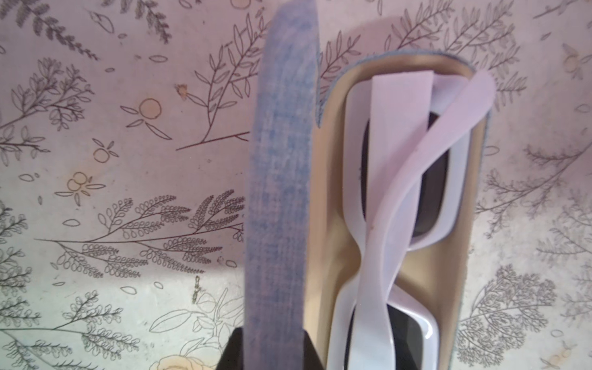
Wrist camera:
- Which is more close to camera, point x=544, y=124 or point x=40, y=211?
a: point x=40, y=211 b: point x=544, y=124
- a
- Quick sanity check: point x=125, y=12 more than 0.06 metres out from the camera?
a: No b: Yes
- b
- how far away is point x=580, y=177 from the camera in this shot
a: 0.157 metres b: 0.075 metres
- a
